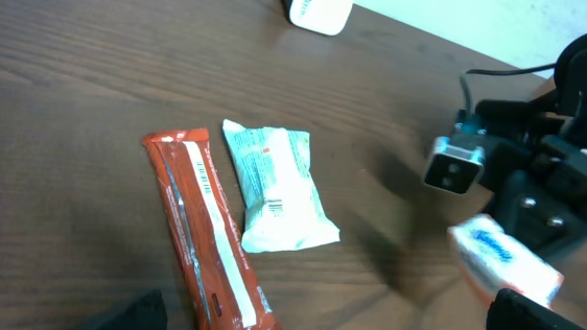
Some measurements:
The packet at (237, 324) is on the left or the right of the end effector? left
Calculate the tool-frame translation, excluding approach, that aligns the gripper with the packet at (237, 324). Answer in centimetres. left: 5 cm; down: 9 cm
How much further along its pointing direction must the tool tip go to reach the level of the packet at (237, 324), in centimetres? roughly 8 cm
